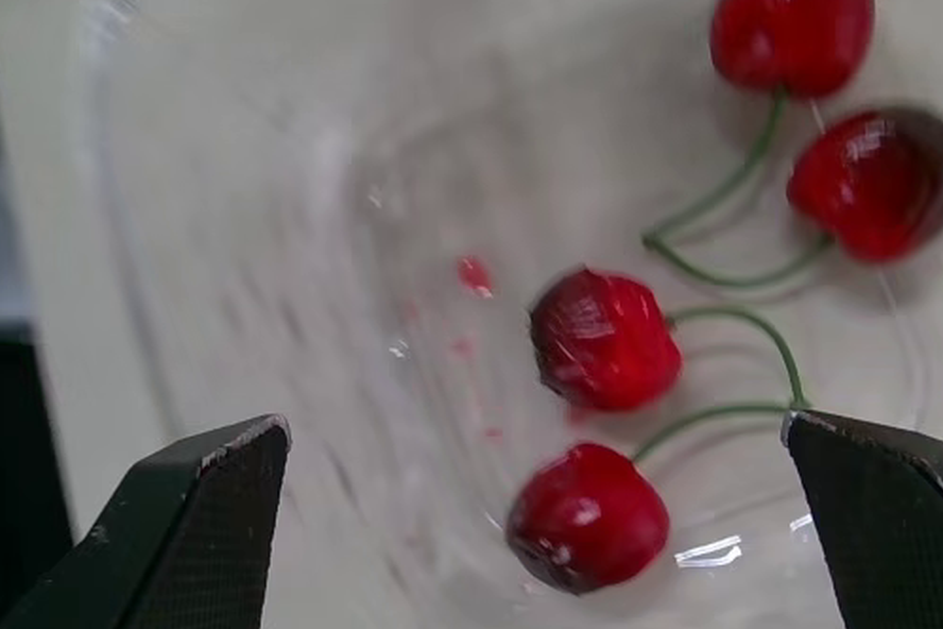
- For the cherries, is its width over 5 cm? (yes/no)
- No
- Depth estimate for the cherries, please.
- 15.3 cm
